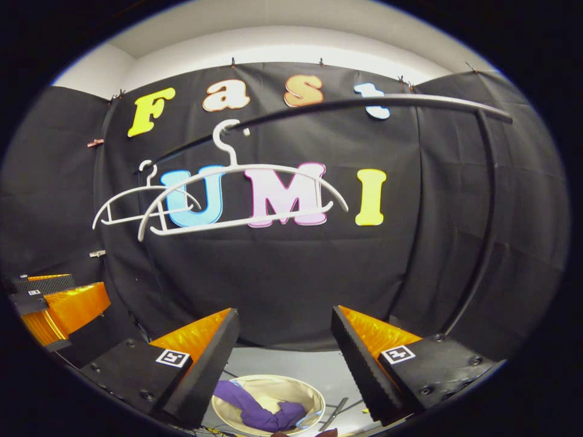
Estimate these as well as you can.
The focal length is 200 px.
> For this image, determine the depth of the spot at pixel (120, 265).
~75.4 centimetres.
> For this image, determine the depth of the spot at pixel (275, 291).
~90.3 centimetres.
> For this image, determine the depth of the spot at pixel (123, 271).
~76.1 centimetres.
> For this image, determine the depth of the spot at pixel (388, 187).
~89.5 centimetres.
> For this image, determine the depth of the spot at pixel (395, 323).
~97.1 centimetres.
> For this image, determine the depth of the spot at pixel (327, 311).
~96.8 centimetres.
